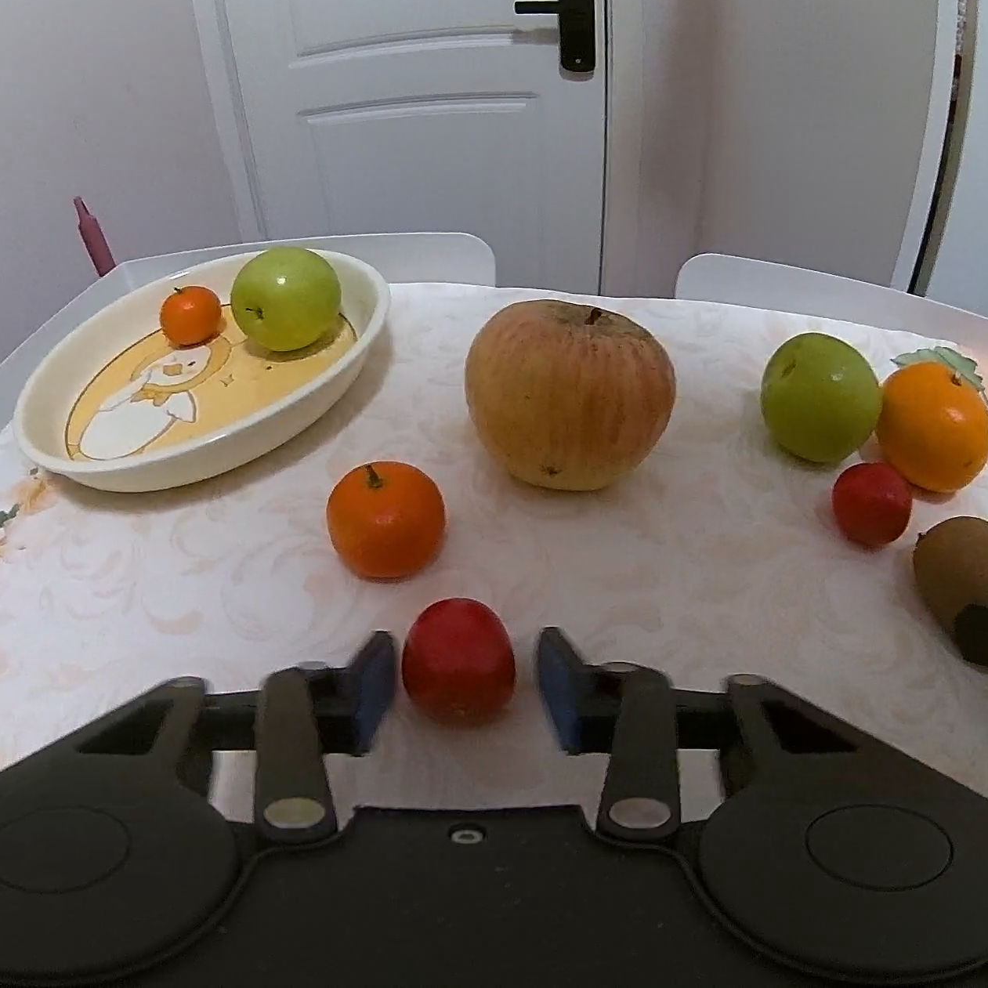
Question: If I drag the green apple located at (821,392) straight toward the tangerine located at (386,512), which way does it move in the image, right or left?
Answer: left

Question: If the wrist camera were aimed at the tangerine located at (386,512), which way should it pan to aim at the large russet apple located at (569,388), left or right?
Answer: right

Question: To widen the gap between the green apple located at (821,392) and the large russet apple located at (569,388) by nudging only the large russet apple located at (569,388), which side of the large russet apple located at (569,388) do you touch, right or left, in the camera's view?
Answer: right

